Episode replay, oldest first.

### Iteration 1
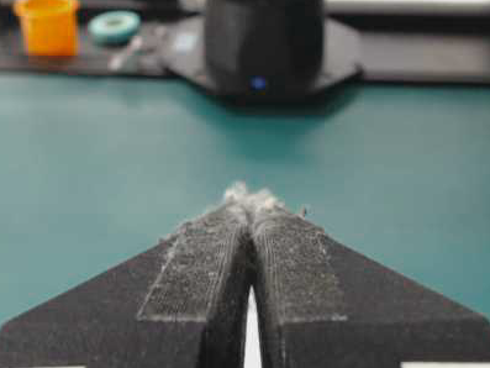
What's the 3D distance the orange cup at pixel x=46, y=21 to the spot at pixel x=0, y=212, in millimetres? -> 281
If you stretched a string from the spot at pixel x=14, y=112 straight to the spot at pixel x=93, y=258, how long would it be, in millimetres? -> 249

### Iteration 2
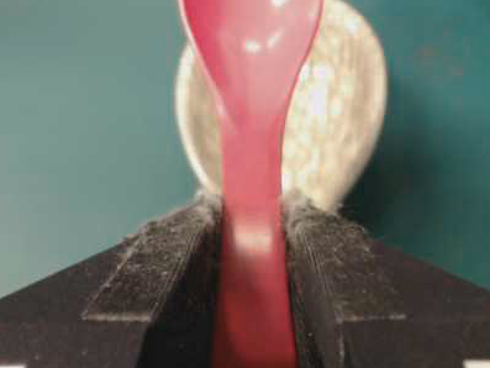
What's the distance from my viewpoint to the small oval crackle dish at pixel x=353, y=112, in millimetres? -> 250
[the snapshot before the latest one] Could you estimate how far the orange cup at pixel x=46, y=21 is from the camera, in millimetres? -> 844
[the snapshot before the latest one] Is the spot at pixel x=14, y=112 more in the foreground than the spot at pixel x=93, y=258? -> No
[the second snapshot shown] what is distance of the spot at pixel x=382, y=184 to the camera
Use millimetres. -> 252
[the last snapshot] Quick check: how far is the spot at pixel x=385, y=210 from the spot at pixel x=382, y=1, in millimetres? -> 92
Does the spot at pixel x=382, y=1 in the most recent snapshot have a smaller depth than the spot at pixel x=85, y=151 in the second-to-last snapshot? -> Yes
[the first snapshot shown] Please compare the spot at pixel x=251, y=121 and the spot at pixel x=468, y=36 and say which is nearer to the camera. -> spot at pixel x=251, y=121
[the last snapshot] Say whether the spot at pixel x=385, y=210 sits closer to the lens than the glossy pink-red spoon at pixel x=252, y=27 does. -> No
